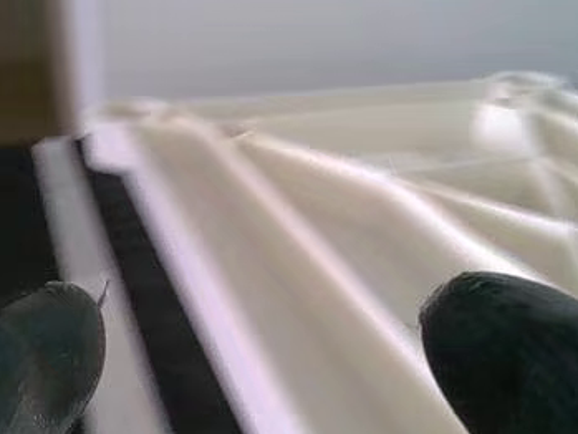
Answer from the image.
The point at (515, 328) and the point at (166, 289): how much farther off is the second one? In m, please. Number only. 0.242
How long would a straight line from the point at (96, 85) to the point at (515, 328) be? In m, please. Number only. 0.496
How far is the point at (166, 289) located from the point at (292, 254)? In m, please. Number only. 0.064
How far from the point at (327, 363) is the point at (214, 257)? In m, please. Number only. 0.101
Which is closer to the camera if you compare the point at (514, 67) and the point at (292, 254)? point at (292, 254)
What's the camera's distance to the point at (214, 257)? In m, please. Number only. 0.327
